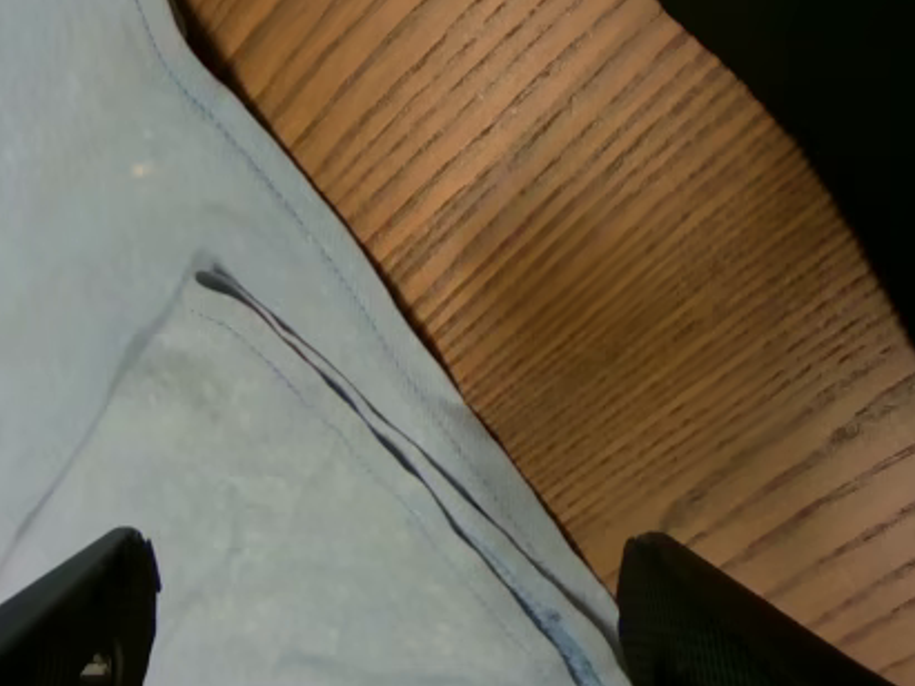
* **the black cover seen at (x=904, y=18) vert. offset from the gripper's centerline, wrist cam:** Up: 64 mm.
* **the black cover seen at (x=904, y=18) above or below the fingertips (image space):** Above.
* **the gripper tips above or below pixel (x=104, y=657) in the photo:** Above.
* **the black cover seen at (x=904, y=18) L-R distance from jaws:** Right: 99 mm.
